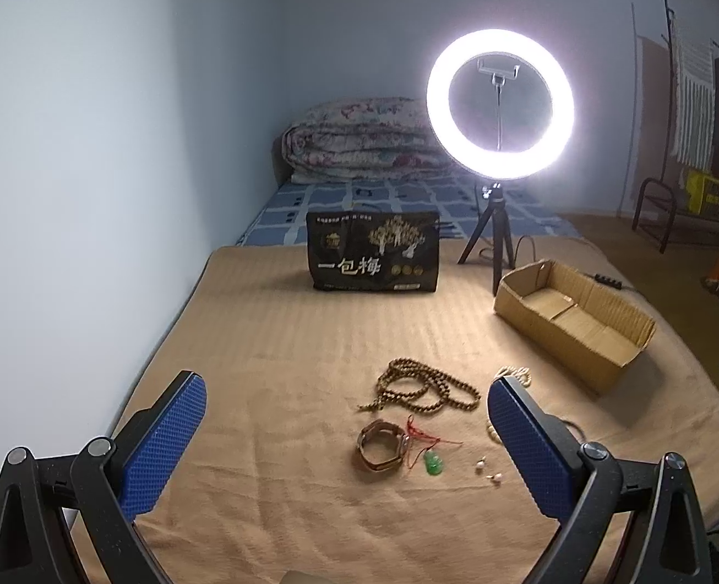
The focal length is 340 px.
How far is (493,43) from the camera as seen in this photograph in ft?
1.325

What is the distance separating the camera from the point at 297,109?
1.516m

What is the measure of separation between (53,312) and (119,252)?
6.26 inches

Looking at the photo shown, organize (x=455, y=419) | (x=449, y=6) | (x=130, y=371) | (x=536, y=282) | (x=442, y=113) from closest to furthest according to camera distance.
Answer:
(x=455, y=419) < (x=130, y=371) < (x=442, y=113) < (x=536, y=282) < (x=449, y=6)

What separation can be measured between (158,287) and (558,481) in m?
0.615

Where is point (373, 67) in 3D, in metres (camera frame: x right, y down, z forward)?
(0.081, -1.099, 1.404)

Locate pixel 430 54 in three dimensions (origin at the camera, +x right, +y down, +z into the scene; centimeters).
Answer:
(37.1, -118.0, 136.5)

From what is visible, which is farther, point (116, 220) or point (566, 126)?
point (566, 126)

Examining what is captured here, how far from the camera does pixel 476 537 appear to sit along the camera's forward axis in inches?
10.10

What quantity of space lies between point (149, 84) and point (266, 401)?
1.849ft

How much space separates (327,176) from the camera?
1.281 m

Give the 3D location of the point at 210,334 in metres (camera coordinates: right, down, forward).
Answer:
(-0.249, 0.073, 0.525)

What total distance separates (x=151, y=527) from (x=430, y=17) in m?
1.998

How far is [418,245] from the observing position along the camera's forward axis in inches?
23.00

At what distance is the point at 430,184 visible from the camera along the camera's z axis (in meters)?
1.246

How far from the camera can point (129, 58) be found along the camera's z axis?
0.352 meters

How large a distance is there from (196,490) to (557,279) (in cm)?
67.3

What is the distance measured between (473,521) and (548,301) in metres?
0.425

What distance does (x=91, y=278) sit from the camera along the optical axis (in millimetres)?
350

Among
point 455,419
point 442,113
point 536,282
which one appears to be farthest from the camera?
point 536,282

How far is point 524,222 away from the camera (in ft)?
3.043
